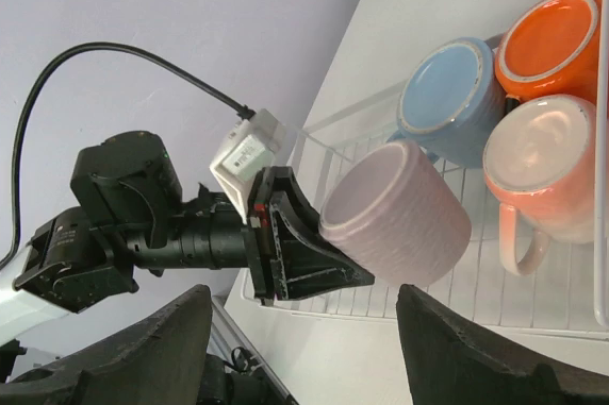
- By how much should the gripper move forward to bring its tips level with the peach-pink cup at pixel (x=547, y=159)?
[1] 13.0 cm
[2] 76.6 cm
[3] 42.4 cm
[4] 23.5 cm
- [1] 13.0 cm
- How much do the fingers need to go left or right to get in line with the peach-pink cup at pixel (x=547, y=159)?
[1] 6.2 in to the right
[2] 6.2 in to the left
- [1] 6.2 in to the right
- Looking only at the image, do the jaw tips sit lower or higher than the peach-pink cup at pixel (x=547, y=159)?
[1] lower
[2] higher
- [1] lower
